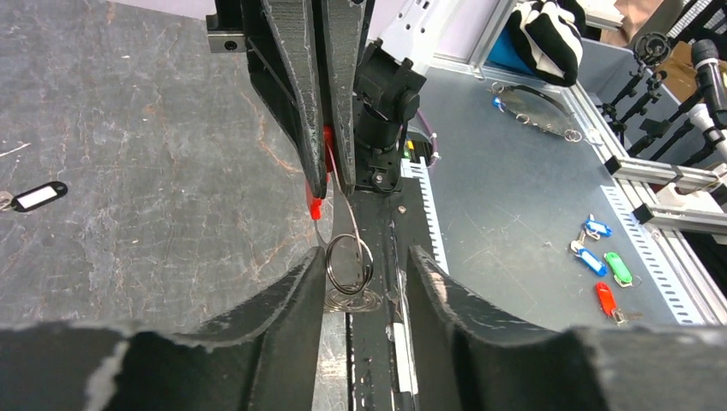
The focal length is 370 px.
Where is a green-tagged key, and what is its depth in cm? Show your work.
Pixel: (621, 276)
Endpoints: (610, 252), (627, 286)
Size in the image = √((627 - 610)² + (286 - 252)²) = 38 px
Actual size ≈ 5.2 cm
Depth = focal length · actual size / size in the image = 370 · 5.2 / 38 = 50.6 cm
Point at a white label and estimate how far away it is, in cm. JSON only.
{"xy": [46, 193], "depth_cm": 39.1}
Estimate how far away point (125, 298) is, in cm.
35.1
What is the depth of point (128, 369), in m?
0.03
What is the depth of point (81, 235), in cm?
37.6
